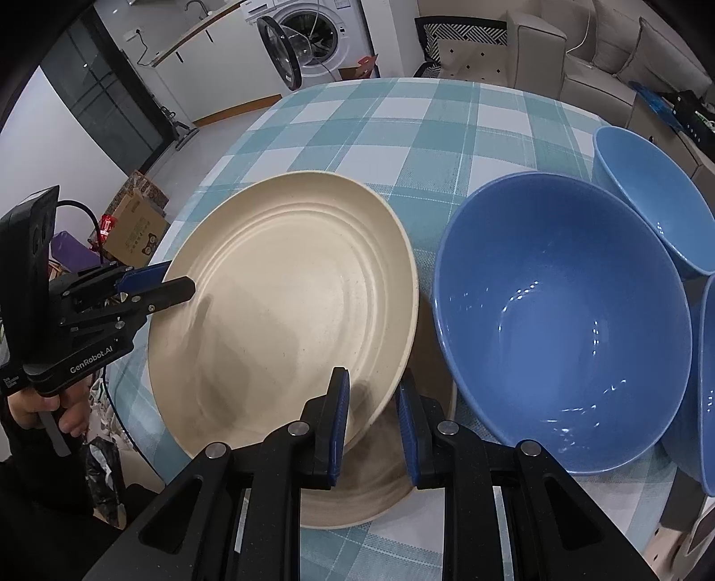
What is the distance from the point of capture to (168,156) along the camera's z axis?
5.186 ft

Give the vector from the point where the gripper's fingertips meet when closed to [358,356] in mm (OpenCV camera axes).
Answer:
(-7, -12, 9)

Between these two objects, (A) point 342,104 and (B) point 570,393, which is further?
(A) point 342,104

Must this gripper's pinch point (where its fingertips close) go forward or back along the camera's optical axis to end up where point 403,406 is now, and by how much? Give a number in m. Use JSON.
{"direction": "back", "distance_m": 0.035}

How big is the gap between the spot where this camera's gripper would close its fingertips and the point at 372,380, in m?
0.005

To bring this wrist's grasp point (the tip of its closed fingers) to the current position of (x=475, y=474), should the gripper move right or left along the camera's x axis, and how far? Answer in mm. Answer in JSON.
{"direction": "right", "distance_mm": 25}

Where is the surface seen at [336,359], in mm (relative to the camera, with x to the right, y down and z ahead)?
(-18, 26, 142)

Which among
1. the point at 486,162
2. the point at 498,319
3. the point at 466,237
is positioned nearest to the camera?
the point at 466,237

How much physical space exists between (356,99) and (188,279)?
0.399m

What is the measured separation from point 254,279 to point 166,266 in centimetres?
8.8

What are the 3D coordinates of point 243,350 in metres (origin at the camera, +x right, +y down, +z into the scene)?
(-0.081, 0.026, 0.160)

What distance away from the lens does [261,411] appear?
0.466 ft

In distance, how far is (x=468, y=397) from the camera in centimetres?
9.5

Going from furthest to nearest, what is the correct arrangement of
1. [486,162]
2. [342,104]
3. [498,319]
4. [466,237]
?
[342,104] → [486,162] → [498,319] → [466,237]

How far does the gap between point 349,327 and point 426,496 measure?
0.127 meters

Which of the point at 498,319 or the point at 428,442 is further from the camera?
the point at 498,319

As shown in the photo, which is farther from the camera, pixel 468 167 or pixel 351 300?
pixel 468 167

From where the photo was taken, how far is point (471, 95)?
1.037 feet

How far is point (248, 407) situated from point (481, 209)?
6.91 inches

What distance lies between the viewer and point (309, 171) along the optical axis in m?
0.162

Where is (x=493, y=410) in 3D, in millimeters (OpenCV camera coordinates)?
(54, 45, 107)

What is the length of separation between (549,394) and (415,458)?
5.24 inches

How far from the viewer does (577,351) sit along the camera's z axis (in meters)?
0.153

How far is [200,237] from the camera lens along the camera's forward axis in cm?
18.2

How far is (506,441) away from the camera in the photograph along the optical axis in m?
0.086

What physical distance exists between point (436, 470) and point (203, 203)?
1.403 ft

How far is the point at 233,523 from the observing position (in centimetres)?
5.1
